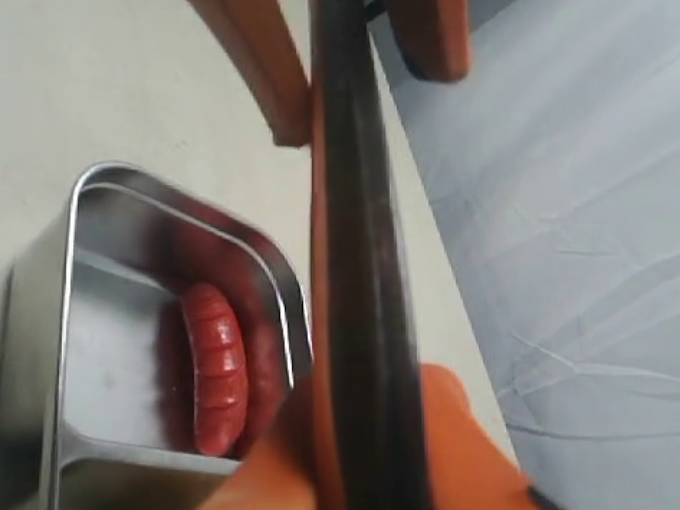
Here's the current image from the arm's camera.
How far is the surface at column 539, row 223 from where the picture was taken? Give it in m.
0.791 m
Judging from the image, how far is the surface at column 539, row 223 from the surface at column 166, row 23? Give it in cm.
46.0 cm
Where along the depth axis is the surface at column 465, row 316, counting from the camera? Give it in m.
0.754 m
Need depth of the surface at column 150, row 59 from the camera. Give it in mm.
496 mm
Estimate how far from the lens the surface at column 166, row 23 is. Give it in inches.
21.0 in
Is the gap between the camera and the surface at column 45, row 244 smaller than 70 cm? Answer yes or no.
yes
